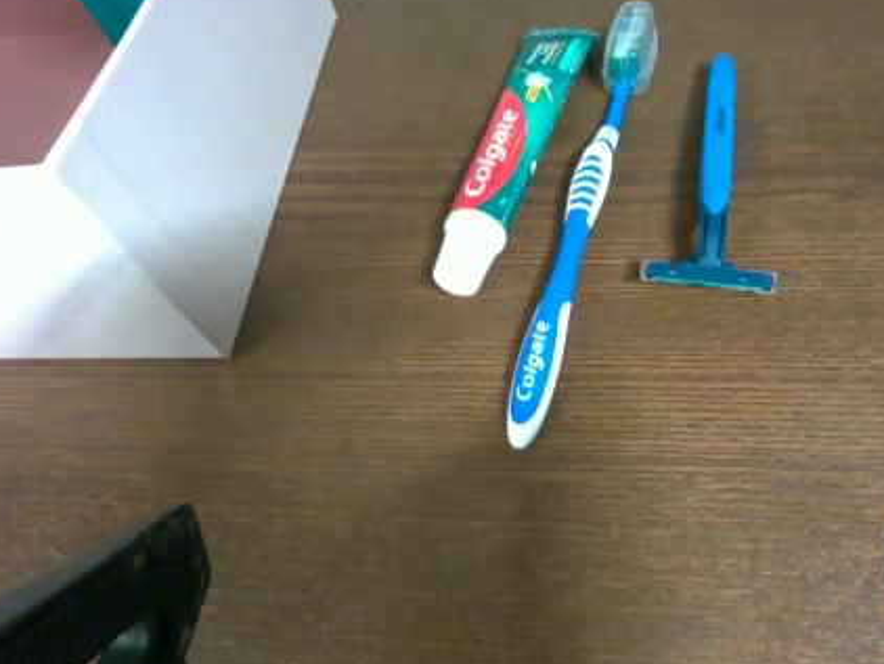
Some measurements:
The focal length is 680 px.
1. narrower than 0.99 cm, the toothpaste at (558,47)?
no
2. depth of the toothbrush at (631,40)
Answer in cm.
roughly 27.1 cm
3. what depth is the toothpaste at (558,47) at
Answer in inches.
roughly 11.4 in
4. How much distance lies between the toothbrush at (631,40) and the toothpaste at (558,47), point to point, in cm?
roughly 3.4 cm
